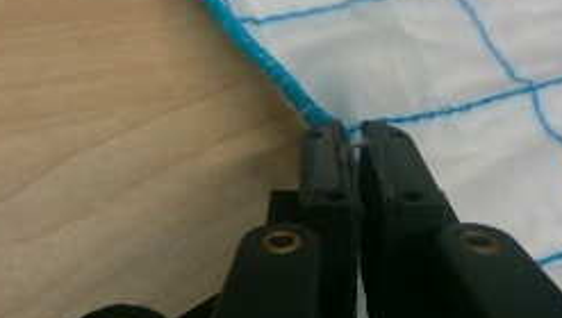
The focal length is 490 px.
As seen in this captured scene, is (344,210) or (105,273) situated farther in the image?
(105,273)

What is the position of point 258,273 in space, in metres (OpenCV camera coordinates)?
(-0.003, 0.015, 0.066)

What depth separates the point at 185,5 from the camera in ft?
0.460

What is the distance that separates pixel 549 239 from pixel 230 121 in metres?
0.087

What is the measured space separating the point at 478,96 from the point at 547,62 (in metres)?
0.032

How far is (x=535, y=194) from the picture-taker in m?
0.130

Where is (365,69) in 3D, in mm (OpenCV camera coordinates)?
(24, -26, 140)

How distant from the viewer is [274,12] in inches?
5.68

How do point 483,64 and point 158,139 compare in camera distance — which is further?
point 483,64

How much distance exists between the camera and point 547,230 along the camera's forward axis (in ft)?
0.412

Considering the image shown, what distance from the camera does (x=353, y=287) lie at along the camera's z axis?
8.1 cm

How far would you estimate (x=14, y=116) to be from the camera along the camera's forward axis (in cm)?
11.7

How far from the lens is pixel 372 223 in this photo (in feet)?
0.281

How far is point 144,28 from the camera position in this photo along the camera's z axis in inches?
5.28

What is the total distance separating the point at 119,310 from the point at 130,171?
0.056 meters

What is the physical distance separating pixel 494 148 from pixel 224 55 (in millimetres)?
79

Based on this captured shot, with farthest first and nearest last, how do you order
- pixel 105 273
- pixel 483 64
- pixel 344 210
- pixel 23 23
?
pixel 483 64, pixel 23 23, pixel 105 273, pixel 344 210
